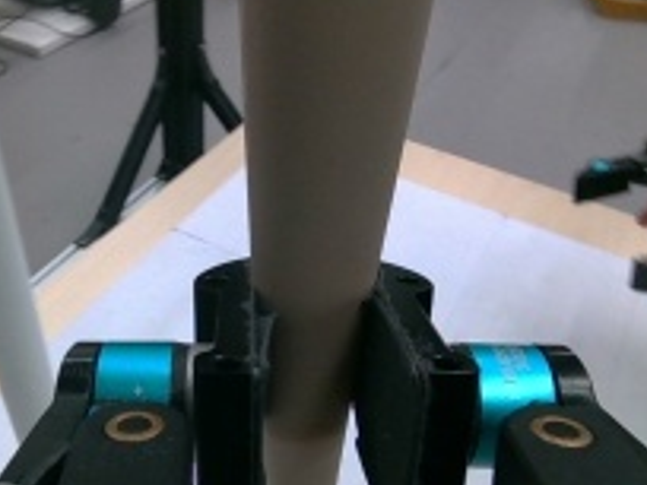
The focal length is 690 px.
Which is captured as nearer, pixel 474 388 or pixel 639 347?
pixel 474 388

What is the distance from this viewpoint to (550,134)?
2.124m

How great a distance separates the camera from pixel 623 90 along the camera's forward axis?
2.393m

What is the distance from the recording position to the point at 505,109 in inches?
87.47

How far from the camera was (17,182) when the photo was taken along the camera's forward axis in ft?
5.510

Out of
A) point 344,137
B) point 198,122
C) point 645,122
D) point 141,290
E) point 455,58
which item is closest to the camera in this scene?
point 344,137

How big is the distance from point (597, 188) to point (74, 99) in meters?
1.827

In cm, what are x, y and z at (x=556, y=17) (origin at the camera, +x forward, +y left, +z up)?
(281.3, -87.8, 85.8)

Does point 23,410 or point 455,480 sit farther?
point 23,410

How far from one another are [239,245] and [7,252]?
1.409ft

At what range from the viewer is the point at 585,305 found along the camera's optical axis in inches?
24.15

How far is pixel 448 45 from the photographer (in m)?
2.533

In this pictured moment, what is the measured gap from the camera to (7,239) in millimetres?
189

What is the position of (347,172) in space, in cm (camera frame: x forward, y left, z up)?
(7.8, -0.2, 0.8)

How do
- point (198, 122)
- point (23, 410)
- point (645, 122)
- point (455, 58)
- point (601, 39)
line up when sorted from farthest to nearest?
point (601, 39) > point (455, 58) > point (645, 122) > point (198, 122) > point (23, 410)

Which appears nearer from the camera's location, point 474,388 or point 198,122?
point 474,388

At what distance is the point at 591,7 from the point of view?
2919mm

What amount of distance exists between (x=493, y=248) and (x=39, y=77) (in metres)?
1.850

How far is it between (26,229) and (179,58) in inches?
20.97

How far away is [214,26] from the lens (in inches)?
98.78

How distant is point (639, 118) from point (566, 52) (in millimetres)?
455

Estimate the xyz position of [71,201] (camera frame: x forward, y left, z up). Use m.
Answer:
(1.649, 0.625, 0.103)

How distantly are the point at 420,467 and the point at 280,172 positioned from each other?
0.120 ft
